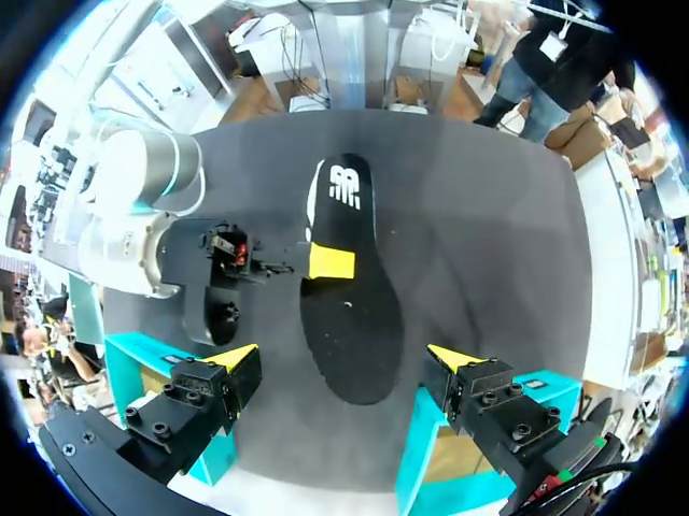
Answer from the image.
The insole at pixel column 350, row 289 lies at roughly 195 millimeters from the camera.
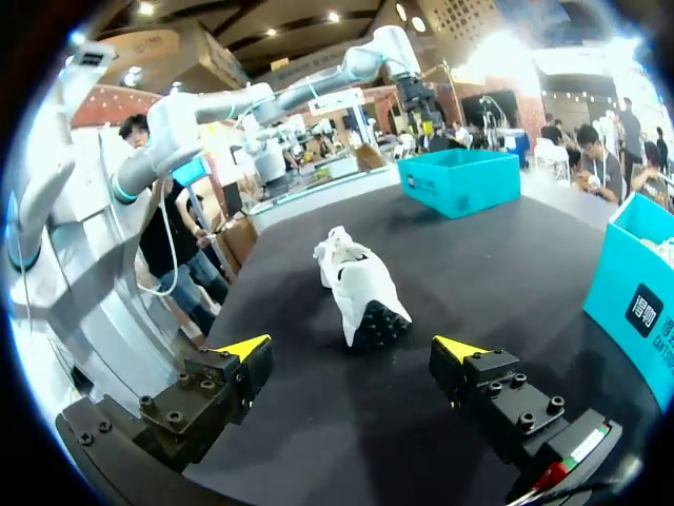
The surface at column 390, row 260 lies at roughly 466 millimeters from the camera.
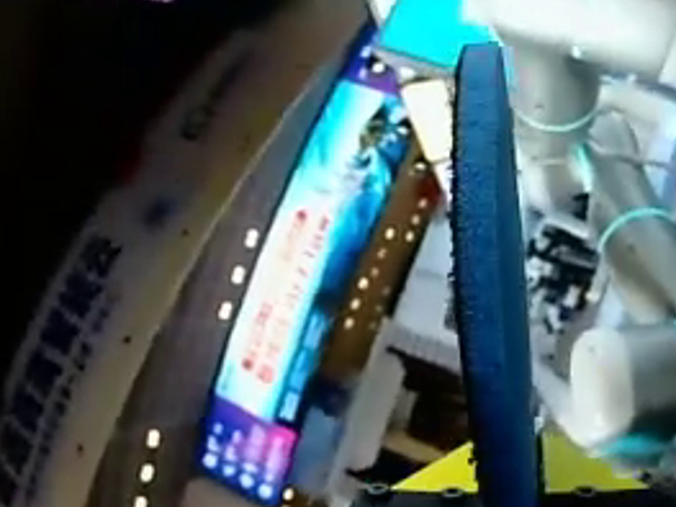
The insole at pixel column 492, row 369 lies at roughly 73 millimeters from the camera.
